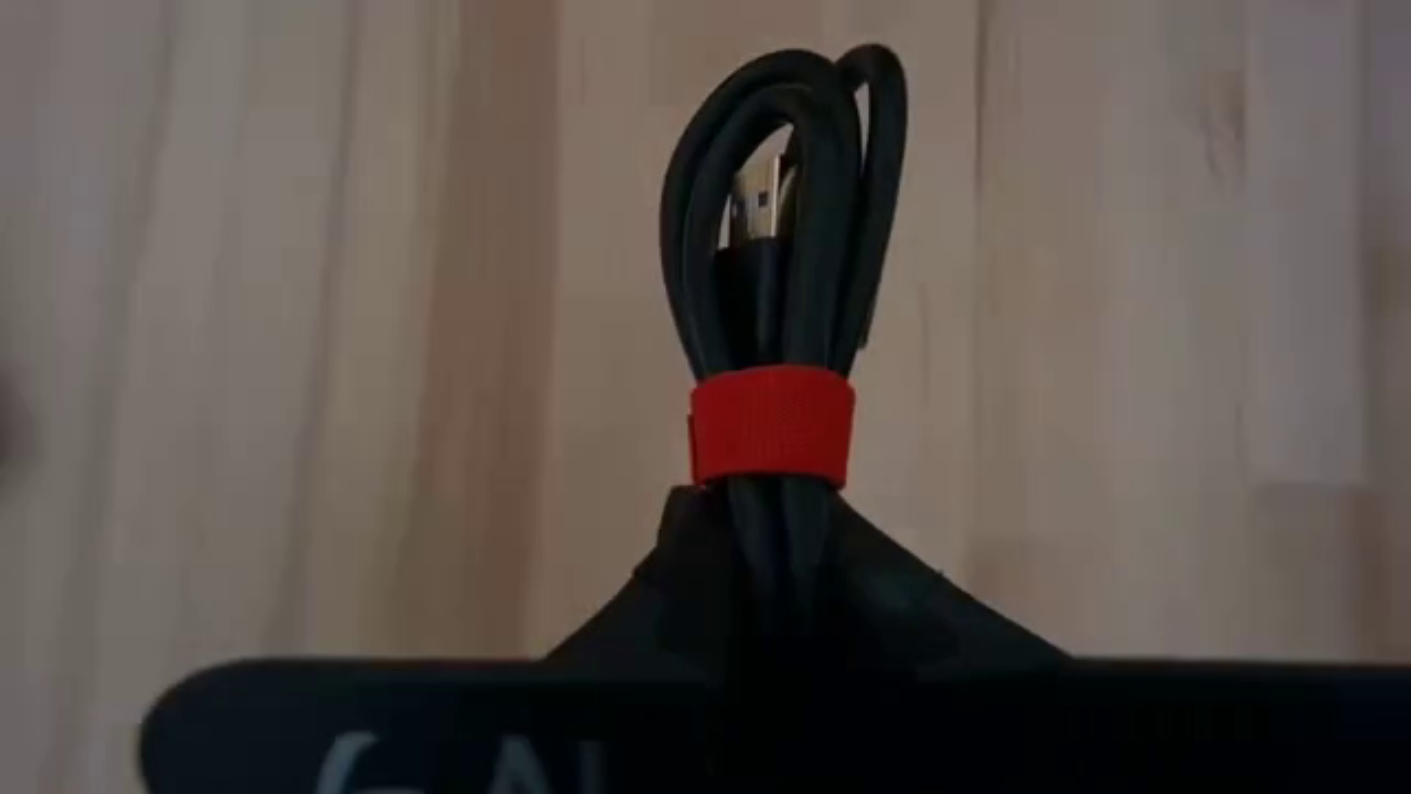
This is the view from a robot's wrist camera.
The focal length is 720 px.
The breadth of the red strap is about 0.6 in.
Along its longest axis, the red strap measures 0.8 in.
The red strap has a depth from the camera of 3.5 in.
